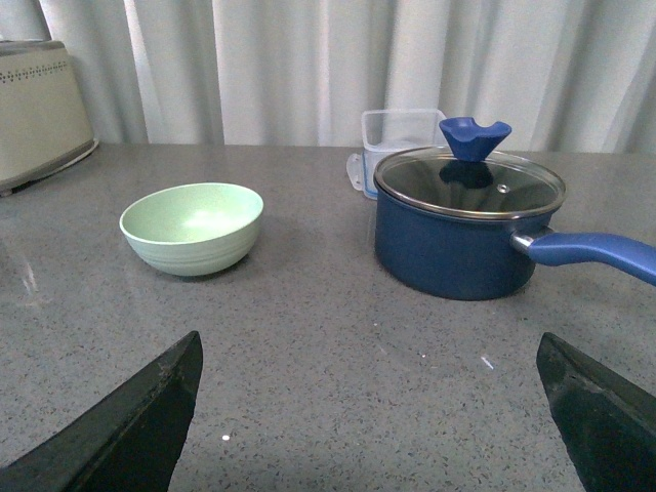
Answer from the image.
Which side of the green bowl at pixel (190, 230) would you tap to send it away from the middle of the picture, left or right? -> Right
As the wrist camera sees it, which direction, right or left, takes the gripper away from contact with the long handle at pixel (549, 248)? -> Left
